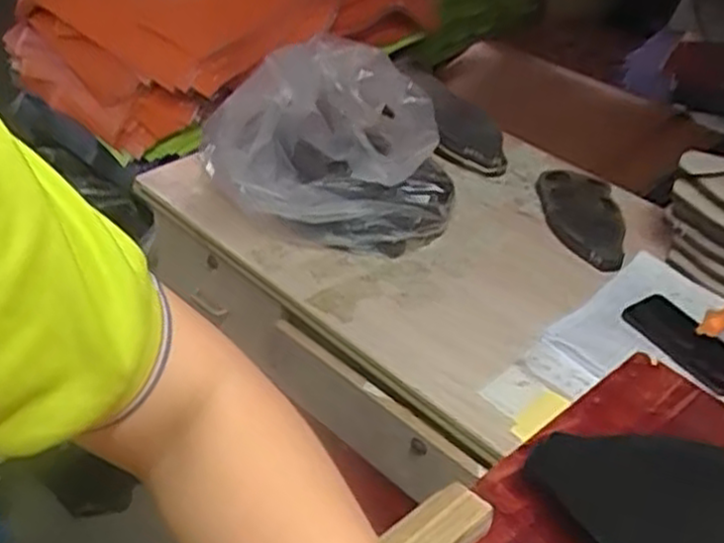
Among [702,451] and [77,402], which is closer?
[77,402]

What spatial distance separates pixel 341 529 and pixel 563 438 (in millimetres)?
251

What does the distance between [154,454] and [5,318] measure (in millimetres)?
100

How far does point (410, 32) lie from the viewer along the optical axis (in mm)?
1690

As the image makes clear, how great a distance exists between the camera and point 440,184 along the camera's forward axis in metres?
1.036

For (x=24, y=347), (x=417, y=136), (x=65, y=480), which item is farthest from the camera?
(x=65, y=480)

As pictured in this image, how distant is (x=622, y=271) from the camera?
3.328ft

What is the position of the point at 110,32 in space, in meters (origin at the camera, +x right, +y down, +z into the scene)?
(-0.551, -0.524, 1.677)

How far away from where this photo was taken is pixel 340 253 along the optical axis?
1.035 m

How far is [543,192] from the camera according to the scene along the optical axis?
1.155m

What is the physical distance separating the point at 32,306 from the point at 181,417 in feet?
0.290

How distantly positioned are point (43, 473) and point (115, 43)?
2.998 ft

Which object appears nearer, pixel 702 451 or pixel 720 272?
pixel 702 451

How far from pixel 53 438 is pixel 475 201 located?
954mm

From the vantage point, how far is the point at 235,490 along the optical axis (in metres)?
0.323

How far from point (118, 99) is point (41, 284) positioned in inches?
59.65

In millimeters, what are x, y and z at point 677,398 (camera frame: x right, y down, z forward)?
(237, 95, 573)

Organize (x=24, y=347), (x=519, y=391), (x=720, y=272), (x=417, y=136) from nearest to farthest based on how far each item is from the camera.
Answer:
(x=24, y=347) → (x=519, y=391) → (x=720, y=272) → (x=417, y=136)

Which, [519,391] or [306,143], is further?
[306,143]

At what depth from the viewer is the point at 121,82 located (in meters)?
1.667

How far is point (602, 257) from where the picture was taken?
1014 mm

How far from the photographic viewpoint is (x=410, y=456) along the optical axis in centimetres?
87.4

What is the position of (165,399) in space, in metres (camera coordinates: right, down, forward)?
(-0.086, 0.057, 0.338)
